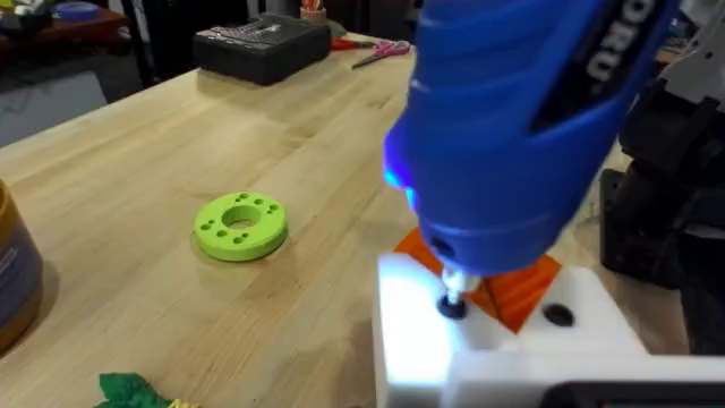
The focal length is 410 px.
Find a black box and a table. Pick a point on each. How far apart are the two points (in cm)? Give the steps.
Black box: at (261, 48), depth ≈ 70.1 cm
Table: at (170, 135), depth ≈ 56.6 cm
Offset in the image plane ≈ 19.5 cm
Depth offset = 70.1 - 56.6 = 13.5 cm
Straight-line distance = sqrt(offset in the image plane^2 + depth offset^2) = sqrt(19.5^2 + 13.5^2) = 23.7 cm
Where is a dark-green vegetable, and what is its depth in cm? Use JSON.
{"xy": [126, 390], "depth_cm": 25.9}
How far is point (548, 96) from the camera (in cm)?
9.0
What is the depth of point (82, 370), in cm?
29.4
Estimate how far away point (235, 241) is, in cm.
38.2
